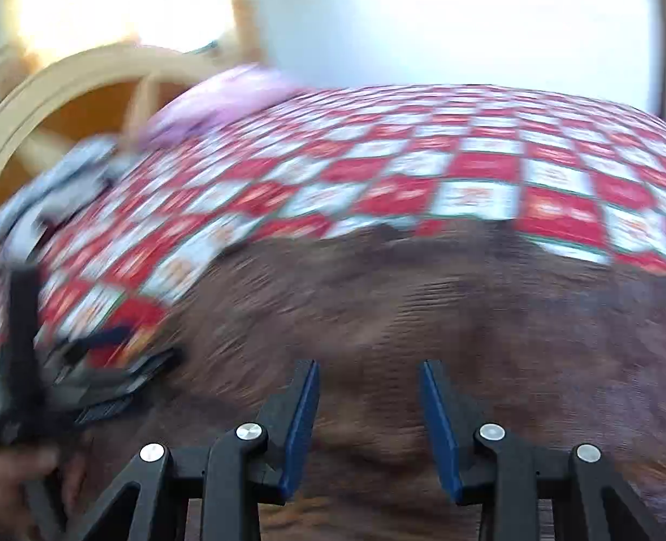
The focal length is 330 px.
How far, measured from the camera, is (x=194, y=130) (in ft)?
3.330

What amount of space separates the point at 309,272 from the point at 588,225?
26.0 cm

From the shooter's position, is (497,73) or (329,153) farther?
(497,73)

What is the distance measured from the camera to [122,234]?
0.466 m

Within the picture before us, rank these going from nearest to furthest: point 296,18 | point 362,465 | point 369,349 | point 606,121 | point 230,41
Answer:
point 362,465 → point 369,349 → point 606,121 → point 230,41 → point 296,18

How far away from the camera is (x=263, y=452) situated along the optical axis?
70 mm

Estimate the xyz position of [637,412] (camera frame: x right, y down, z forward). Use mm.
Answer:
(152, 72, 102)

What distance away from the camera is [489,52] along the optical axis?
1.490 meters

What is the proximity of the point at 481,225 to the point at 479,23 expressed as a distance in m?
1.958

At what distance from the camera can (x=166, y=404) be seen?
7.15 inches

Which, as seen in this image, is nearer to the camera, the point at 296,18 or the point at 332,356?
the point at 332,356

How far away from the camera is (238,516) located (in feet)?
0.155

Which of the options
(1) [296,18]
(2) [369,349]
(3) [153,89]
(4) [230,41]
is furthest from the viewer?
(1) [296,18]

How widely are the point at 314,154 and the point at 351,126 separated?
17.8 centimetres

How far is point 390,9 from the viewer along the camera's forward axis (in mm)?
1550

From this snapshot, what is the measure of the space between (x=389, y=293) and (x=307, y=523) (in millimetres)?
150

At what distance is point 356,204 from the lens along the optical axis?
0.355 metres

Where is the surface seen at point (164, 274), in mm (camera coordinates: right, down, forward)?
(-183, 3, 327)

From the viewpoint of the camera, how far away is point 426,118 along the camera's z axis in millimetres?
623

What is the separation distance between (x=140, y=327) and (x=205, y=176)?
1.287ft

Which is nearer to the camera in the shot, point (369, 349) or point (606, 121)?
point (369, 349)

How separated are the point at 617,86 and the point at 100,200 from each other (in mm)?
2554

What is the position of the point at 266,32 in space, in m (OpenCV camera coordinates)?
(-0.514, -1.684, 1.877)
